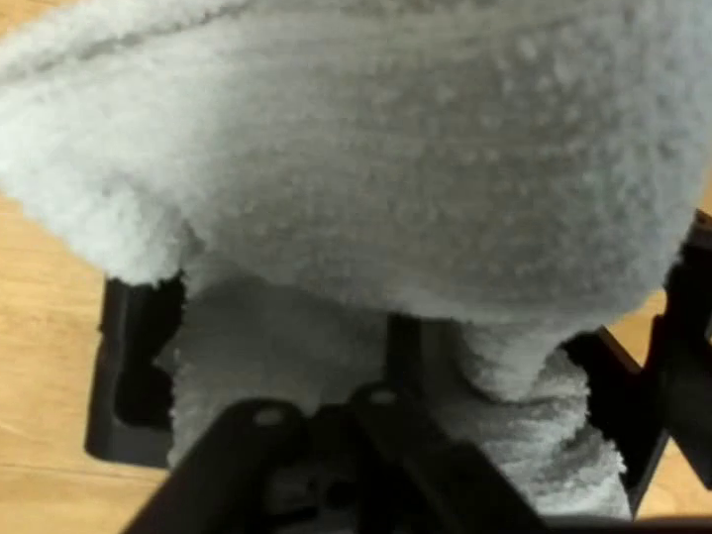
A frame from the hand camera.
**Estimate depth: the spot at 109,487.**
That's 323 mm.

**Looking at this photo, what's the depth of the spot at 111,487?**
Somewhere near 323 mm.

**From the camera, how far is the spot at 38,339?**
Its depth is about 296 mm.

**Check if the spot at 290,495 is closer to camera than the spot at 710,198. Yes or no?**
yes

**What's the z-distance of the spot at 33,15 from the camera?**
Close to 254 mm.

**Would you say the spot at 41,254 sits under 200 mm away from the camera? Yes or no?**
no

